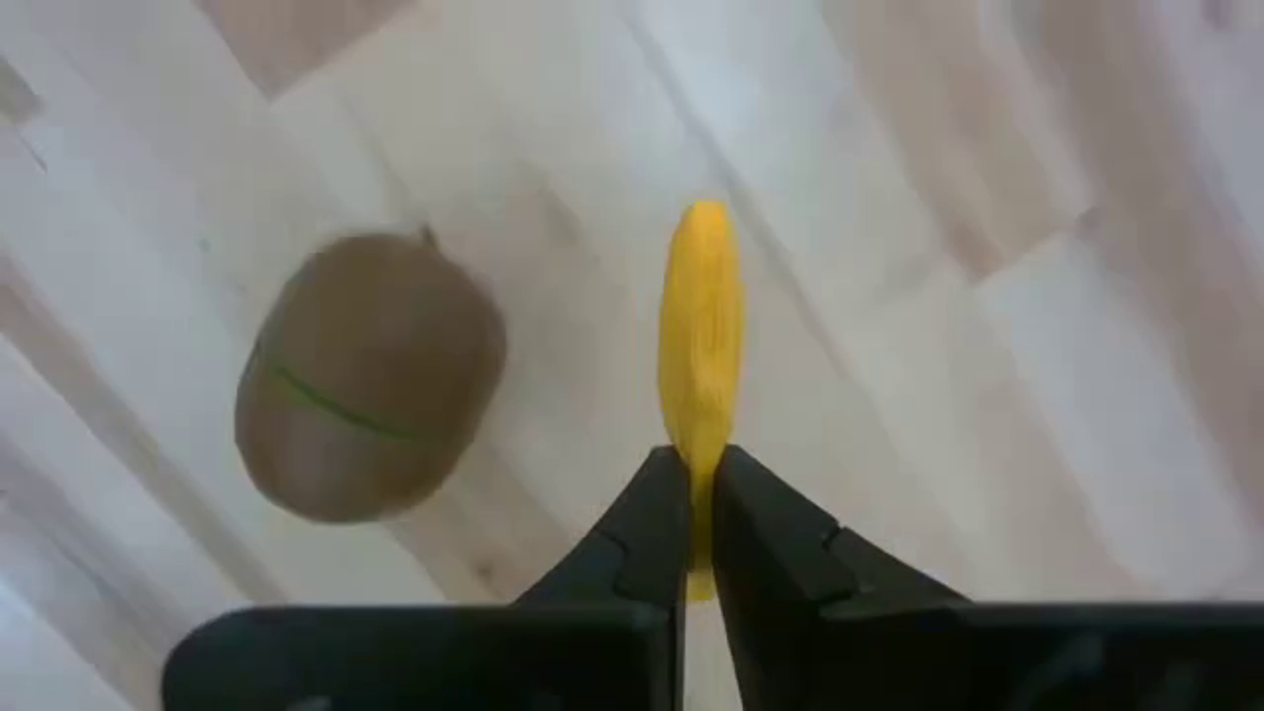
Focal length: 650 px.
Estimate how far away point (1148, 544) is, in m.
0.206
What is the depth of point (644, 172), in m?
0.170
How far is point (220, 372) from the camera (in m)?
0.165
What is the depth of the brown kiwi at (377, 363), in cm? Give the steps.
True size ~ 6.3 cm
Edges: (296, 512), (438, 252)
Size in the image = sqrt((438 - 296)**2 + (512 - 252)**2) = 296 px
Distance from the camera = focal length * true size / size in the image = 650 * 6.3 / 296 = 13.8 cm
